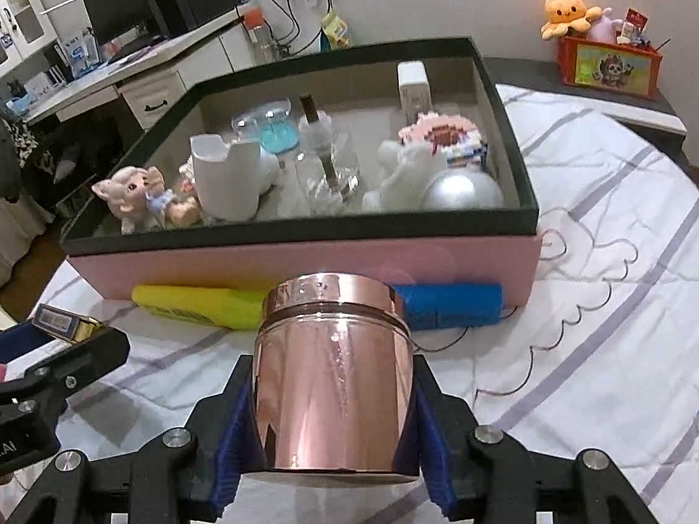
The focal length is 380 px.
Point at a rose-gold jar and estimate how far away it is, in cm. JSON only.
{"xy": [334, 378], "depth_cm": 8.7}
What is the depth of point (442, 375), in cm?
15.6
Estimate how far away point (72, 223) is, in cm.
23.0
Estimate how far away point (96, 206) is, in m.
0.246
